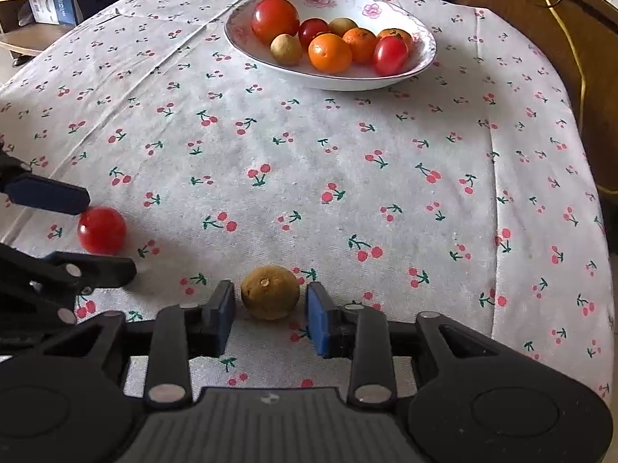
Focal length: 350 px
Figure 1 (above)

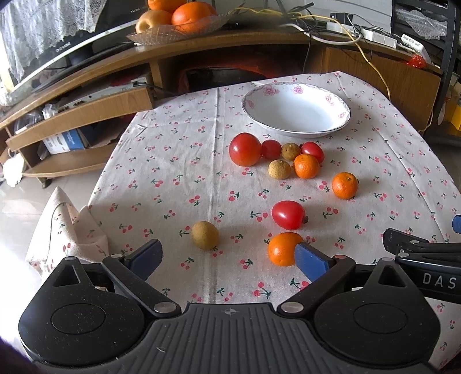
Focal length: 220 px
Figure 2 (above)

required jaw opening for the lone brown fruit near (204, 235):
0.027 metres
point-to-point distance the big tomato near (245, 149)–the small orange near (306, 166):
0.079 metres
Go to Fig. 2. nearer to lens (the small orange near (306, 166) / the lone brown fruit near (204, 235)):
the lone brown fruit
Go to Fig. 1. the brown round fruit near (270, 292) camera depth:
0.139 metres
